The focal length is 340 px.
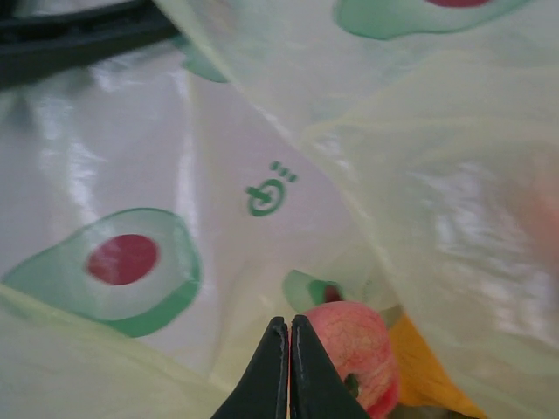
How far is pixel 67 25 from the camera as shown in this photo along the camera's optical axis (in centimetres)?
8.9

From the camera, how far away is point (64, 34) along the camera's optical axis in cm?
9.0

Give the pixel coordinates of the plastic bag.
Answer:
(263, 131)

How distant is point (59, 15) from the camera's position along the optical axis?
8.8cm

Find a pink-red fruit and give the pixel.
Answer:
(354,350)

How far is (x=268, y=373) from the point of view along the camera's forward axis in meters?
0.064

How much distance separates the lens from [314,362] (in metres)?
0.067

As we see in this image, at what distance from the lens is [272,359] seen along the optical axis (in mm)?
69

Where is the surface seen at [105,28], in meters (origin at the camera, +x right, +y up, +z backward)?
(-0.049, 0.050, -0.093)

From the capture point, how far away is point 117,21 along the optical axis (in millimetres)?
94

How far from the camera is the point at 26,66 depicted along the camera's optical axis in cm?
9.3

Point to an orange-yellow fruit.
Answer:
(428, 378)

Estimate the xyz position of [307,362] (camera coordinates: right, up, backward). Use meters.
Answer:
(0.005, -0.030, -0.067)

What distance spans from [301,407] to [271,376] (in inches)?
0.43
